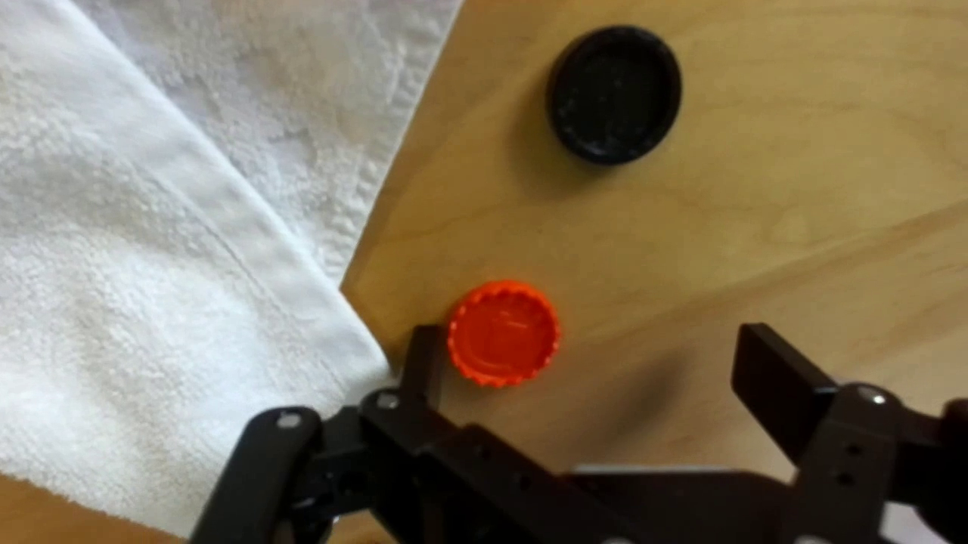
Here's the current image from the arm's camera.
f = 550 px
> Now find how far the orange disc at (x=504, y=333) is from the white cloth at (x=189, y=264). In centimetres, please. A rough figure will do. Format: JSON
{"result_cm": 8}
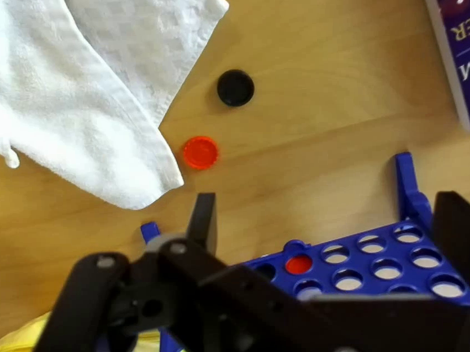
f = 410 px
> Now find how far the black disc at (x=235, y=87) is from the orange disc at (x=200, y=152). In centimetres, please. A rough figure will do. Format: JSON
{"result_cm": 7}
